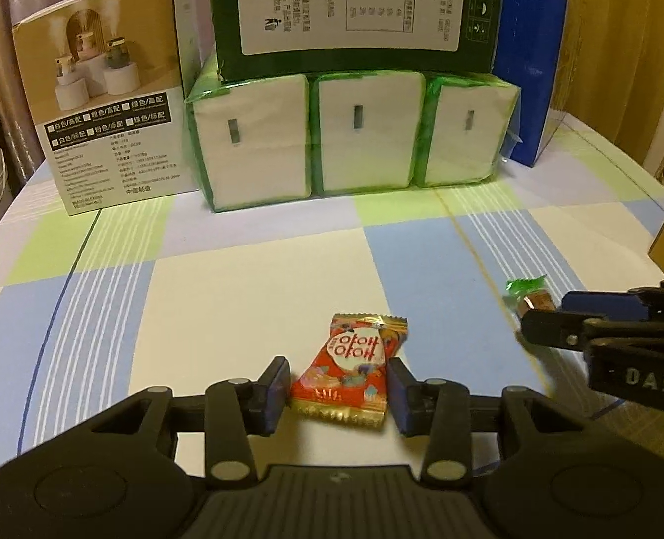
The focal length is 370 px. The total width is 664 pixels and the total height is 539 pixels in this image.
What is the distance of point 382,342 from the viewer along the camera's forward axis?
0.533ft

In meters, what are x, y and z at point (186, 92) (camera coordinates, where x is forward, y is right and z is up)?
(0.239, -0.109, 0.132)

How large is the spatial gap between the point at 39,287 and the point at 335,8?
0.28 metres

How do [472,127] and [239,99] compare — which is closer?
[239,99]

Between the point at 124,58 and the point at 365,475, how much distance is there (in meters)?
0.28

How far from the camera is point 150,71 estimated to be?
0.21m

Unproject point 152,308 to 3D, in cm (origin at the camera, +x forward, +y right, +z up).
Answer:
(20.4, -10.8, -2.3)

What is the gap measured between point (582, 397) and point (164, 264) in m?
0.27

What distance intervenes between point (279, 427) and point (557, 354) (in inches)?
6.18

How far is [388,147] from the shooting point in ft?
0.87

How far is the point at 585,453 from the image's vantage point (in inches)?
2.12

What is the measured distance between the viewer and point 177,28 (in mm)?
199

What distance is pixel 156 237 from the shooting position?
24.9cm

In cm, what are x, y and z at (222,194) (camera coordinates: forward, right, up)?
(26.0, -8.1, 5.5)

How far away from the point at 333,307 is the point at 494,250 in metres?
0.12

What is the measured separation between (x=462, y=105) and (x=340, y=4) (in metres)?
0.12

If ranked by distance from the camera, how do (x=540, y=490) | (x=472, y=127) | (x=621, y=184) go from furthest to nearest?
(x=621, y=184) → (x=472, y=127) → (x=540, y=490)

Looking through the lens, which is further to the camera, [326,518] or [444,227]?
[444,227]

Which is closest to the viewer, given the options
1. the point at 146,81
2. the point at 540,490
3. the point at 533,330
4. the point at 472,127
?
the point at 540,490

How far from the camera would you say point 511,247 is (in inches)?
9.65

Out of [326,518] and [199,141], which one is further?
[199,141]

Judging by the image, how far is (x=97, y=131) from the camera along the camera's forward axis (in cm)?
23.0

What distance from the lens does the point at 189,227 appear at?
25.7cm
